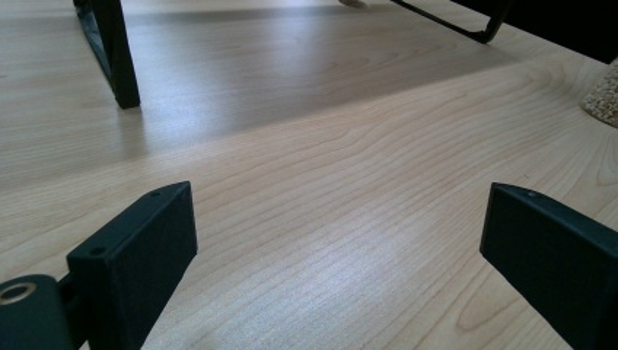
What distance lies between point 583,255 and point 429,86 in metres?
0.32

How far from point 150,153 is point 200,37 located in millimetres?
220

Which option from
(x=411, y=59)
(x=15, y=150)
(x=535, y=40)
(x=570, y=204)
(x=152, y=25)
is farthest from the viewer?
(x=535, y=40)

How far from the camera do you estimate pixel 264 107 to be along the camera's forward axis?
271 millimetres

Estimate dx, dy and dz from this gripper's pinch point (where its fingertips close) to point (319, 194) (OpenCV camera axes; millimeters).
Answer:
(-3, 5, 88)

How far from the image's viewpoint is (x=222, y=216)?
0.18 metres

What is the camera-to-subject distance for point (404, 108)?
306 millimetres

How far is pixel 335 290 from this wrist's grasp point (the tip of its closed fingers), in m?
0.06

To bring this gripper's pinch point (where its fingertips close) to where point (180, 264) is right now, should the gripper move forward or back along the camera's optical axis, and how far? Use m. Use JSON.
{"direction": "back", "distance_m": 0.028}

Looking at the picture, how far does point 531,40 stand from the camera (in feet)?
1.93

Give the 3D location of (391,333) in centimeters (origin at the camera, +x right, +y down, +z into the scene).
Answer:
(3.7, 7.1, 14.2)

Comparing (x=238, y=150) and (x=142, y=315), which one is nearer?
(x=142, y=315)

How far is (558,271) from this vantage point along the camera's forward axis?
70mm

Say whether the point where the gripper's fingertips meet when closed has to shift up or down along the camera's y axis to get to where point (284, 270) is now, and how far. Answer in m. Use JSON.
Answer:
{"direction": "down", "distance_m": 0.040}

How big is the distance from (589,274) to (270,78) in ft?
0.96

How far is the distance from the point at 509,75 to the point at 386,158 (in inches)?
11.96

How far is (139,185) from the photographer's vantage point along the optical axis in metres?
0.19

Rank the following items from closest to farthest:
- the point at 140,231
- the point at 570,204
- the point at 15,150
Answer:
the point at 140,231 < the point at 15,150 < the point at 570,204

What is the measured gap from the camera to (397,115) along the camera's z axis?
293 mm

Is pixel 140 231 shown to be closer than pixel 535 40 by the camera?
Yes

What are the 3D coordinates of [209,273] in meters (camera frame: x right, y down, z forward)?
(-0.048, 0.047, 0.151)

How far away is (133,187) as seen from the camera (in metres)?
0.18

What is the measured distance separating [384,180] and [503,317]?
4.08 inches

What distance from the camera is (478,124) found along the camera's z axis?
0.993ft

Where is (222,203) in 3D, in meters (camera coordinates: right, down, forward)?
(-0.051, 0.016, 0.185)

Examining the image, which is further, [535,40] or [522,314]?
[535,40]

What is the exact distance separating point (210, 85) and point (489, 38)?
1.555 ft
